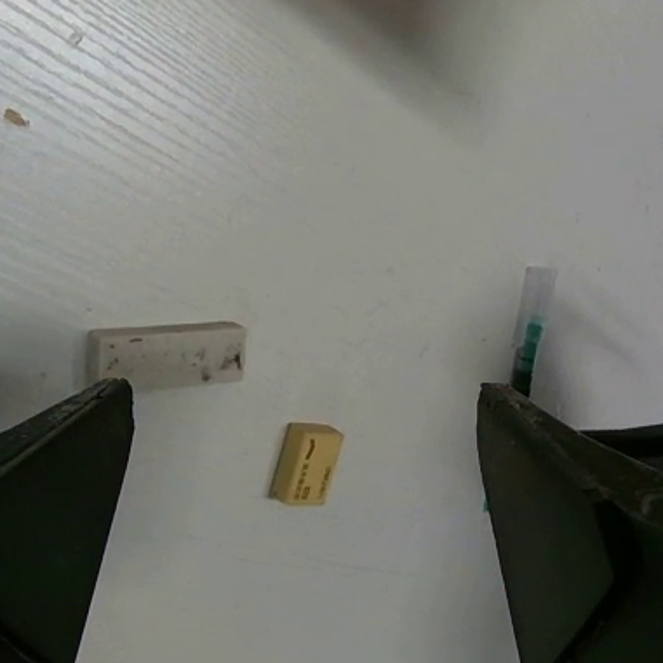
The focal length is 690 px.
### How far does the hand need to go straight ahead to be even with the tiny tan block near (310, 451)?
About 2.1 inches

